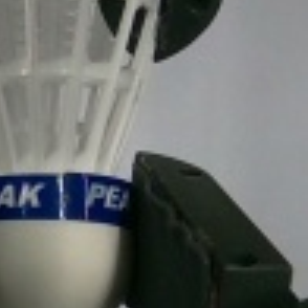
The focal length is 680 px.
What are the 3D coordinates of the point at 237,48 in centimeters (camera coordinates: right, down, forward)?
(2.4, -3.2, 22.3)

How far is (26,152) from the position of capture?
3.24 inches

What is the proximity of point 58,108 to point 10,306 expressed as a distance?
25mm

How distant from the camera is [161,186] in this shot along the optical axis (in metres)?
0.091

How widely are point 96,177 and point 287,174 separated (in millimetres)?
137

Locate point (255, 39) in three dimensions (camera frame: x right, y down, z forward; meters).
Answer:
(0.029, -0.035, 0.225)

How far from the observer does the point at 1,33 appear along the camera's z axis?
82 millimetres

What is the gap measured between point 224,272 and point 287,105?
15.2cm

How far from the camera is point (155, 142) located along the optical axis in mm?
210

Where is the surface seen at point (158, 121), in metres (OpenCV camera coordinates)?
(0.000, -0.010, 0.212)

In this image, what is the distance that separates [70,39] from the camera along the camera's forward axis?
0.084m

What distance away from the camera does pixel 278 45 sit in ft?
0.741

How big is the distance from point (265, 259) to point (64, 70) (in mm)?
31

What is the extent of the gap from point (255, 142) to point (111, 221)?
13.4cm

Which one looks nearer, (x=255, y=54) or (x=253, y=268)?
(x=253, y=268)

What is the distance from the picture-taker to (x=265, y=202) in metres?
0.210

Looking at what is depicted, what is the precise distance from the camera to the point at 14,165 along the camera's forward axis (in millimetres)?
82

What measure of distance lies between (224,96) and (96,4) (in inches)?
5.37

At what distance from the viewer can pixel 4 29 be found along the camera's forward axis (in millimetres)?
82
